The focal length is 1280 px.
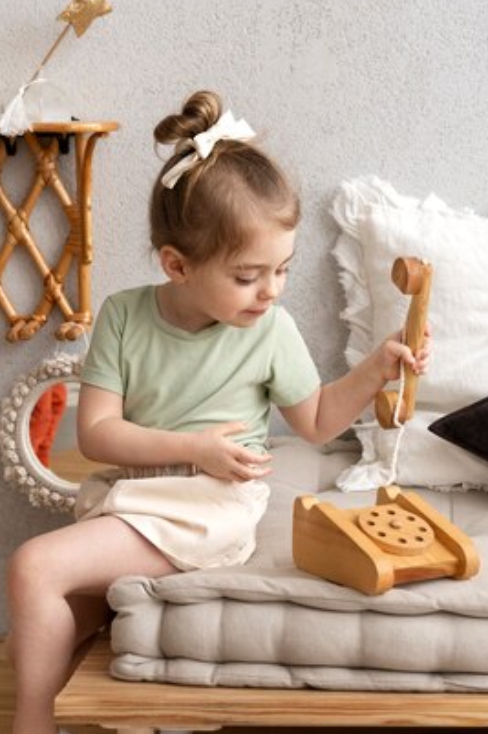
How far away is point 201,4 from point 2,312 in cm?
73

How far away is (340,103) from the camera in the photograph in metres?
2.47

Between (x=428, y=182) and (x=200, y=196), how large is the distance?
781mm

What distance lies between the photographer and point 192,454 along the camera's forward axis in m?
1.89

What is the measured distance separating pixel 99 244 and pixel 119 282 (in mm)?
88

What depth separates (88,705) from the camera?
1706 millimetres

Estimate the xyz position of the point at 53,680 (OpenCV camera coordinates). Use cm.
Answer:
(-28, 46, 187)

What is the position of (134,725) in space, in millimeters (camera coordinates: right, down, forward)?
(-147, 479, 1714)

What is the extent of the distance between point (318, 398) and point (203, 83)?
76 cm

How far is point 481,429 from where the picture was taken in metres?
2.16

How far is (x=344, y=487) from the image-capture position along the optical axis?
2.27m

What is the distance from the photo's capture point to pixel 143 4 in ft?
8.11

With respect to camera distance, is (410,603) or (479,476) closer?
(410,603)

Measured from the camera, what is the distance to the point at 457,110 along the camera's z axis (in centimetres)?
245

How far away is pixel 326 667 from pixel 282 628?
78mm

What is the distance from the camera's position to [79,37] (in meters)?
2.48

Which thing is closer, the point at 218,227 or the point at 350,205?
the point at 218,227

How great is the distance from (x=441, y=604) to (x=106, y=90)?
4.21 ft

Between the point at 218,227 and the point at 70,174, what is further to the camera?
the point at 70,174

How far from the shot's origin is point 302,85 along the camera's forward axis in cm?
247

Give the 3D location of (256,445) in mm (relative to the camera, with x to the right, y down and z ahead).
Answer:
(21, 127, 2076)
